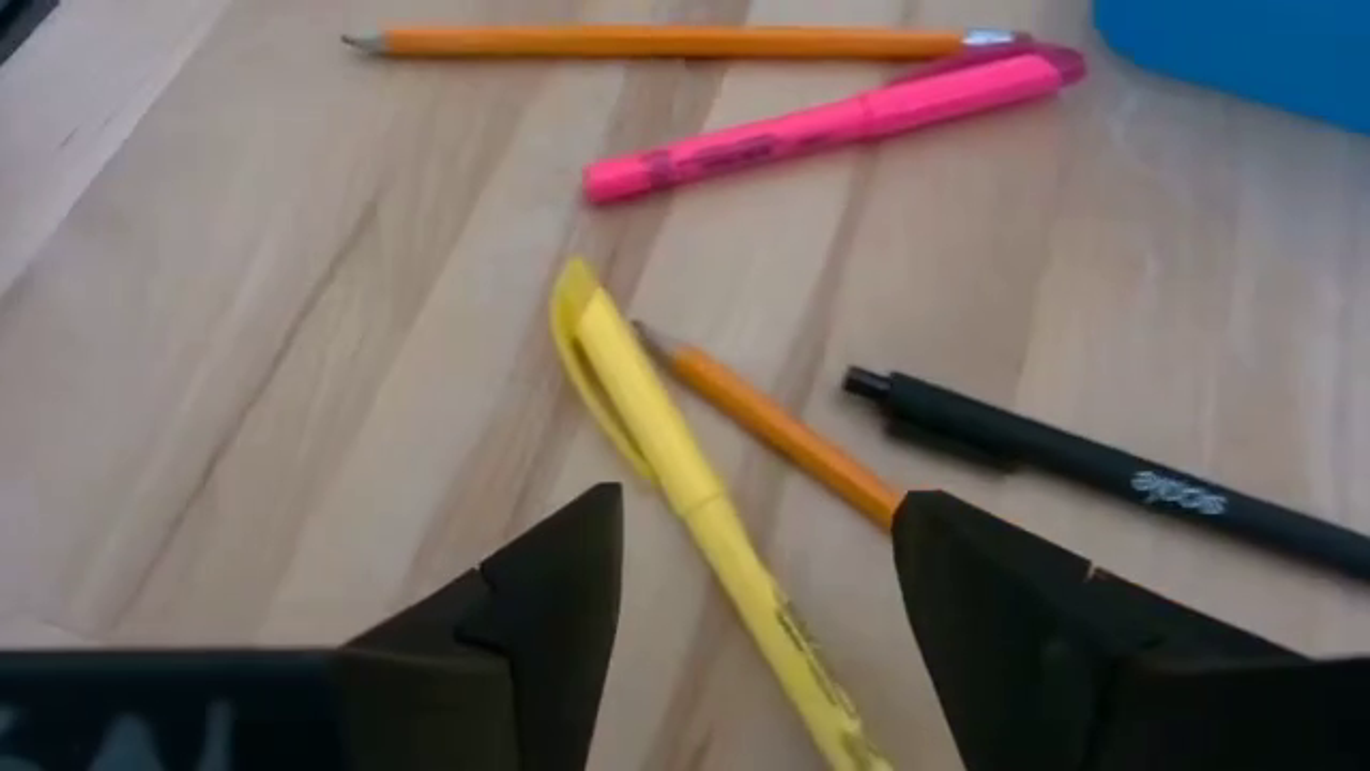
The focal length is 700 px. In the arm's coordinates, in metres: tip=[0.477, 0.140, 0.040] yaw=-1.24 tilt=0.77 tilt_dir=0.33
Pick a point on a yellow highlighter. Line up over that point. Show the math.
Yellow highlighter: pixel (686, 482)
Spot straight below the gripper: (740, 549)
Error right in the image ≈ -0.011 m
Error up in the image ≈ 0.013 m
Image right, in the arm's axes = (cos(yaw), sin(yaw)) = (cos(-1.24), sin(-1.24)) = (0.325, -0.946)
Image up, in the arm's axes = (-sin(yaw), cos(yaw)) = (0.946, 0.325)
Move = error right * image right + error up * image up = -0.011 * (0.325, -0.946) + 0.013 * (0.946, 0.325) = (0.009, 0.015) m
Target = tip + move = (0.477, 0.140) + (0.009, 0.015) = (0.486, 0.155) m
Length of the move = sqrt(0.009^2 + 0.015^2) = 0.017 m
Lined up before moving (within 0.02 m)? 0.017 < 0.02, so yes
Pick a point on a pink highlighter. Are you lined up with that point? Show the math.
Pink highlighter: pixel (833, 125)
Spot straight below the gripper: (740, 549)
Error right in the image ≈ 0.026 m
Error up in the image ≈ 0.106 m
Image right, in the arm's axes = (cos(yaw), sin(yaw)) = (cos(-1.24), sin(-1.24)) = (0.325, -0.946)
Image up, in the arm's axes = (-sin(yaw), cos(yaw)) = (0.946, 0.325)
Move = error right * image right + error up * image up = 0.026 * (0.325, -0.946) + 0.106 * (0.946, 0.325) = (0.109, 0.010) m
Target = tip + move = (0.477, 0.140) + (0.109, 0.010) = (0.586, 0.150) m
Length of the move = sqrt(0.109^2 + 0.010^2) = 0.109 m
Lined up (within 0.02 m)? 0.109 >= 0.02, so no
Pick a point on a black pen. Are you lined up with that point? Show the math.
Black pen: pixel (1092, 476)
Spot straight below the gripper: (740, 549)
Error right in the image ≈ 0.076 m
Error up in the image ≈ 0.016 m
Image right, in the arm's axes = (cos(yaw), sin(yaw)) = (cos(-1.24), sin(-1.24)) = (0.325, -0.946)
Image up, in the arm's axes = (-sin(yaw), cos(yaw)) = (0.946, 0.325)
Move = error right * image right + error up * image up = 0.076 * (0.325, -0.946) + 0.016 * (0.946, 0.325) = (0.040, -0.067) m
Target = tip + move = (0.477, 0.140) + (0.040, -0.067) = (0.517, 0.073) m
Length of the move = sqrt(0.040^2 + (-0.067)^2) = 0.078 m
Lined up (within 0.02 m)? 0.078 >= 0.02, so no
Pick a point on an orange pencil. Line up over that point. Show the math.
Orange pencil: pixel (782, 437)
Spot straight below the gripper: (740, 549)
Error right in the image ≈ 0.009 m
Error up in the image ≈ 0.024 m
Image right, in the arm's axes = (cos(yaw), sin(yaw)) = (cos(-1.24), sin(-1.24)) = (0.325, -0.946)
Image up, in the arm's axes = (-sin(yaw), cos(yaw)) = (0.946, 0.325)
Move = error right * image right + error up * image up = 0.009 * (0.325, -0.946) + 0.024 * (0.946, 0.325) = (0.026, -0.001) m
Target = tip + move = (0.477, 0.140) + (0.026, -0.001) = (0.503, 0.139) m
Length of the move = sqrt(0.026^2 + (-0.001)^2) = 0.026 m
Lined up before moving (within 0.02 m)? 0.026 >= 0.02, so no
